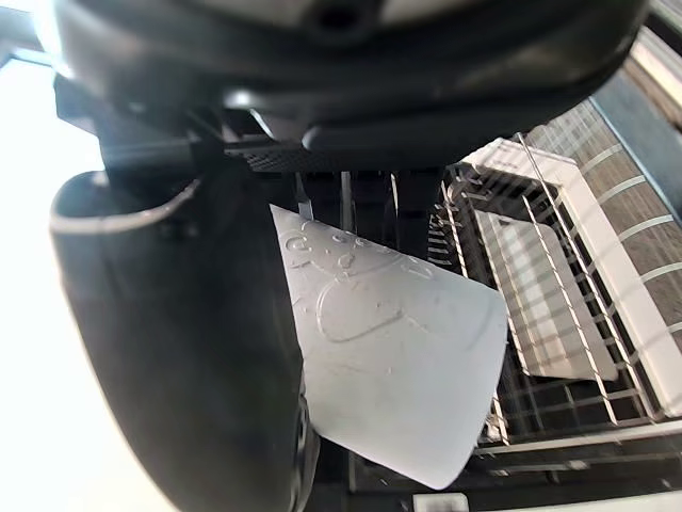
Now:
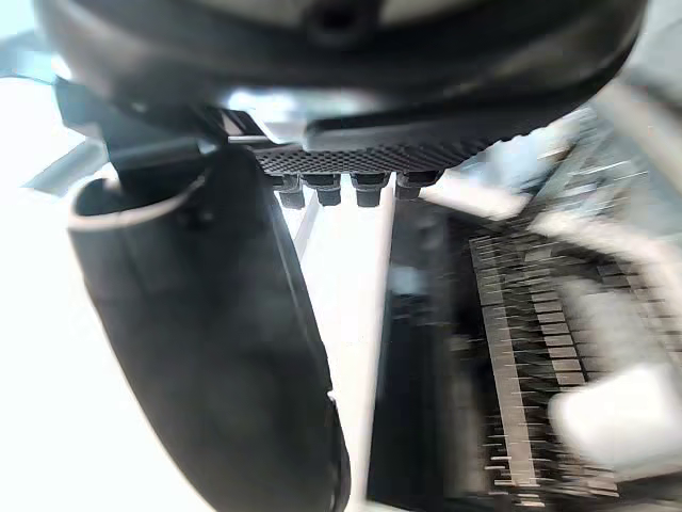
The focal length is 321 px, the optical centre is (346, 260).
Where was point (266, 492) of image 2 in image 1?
on the gripper
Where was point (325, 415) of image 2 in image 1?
on the gripper
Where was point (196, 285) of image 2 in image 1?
on the gripper
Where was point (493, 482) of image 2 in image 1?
hidden
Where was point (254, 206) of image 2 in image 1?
on the gripper
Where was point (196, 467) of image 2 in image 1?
on the gripper
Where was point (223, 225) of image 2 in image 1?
on the gripper
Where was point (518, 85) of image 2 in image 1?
on the gripper
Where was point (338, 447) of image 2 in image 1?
on the gripper
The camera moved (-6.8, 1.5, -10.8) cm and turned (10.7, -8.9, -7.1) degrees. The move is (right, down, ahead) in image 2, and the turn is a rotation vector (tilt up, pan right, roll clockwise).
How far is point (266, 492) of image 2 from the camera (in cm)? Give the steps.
Same point in image 1: it moves with the camera, so can't triangulate
Depth ≈ 6.5 cm
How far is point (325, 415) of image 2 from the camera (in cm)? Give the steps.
Same point in image 1: it moves with the camera, so can't triangulate
Depth ≈ 7.6 cm
